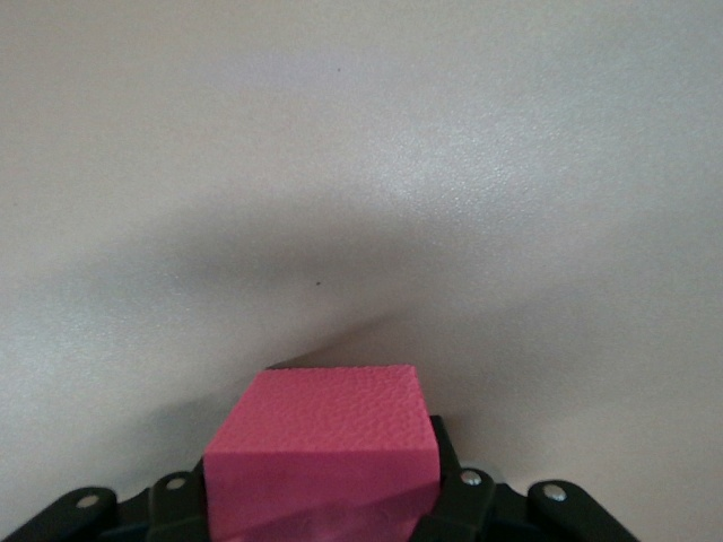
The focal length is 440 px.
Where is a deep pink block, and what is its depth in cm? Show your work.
Position in the image: (324, 456)
Edge pixels: (205, 453), (437, 453)
Apparent span = 437 − 205 = 232 px
True span ≈ 5.9 cm
Distance = focal length × true span ÷ apparent span = 440 × 5.9 ÷ 232 = 11.2 cm
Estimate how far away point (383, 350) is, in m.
0.165
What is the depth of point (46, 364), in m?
0.170
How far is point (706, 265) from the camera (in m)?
0.157
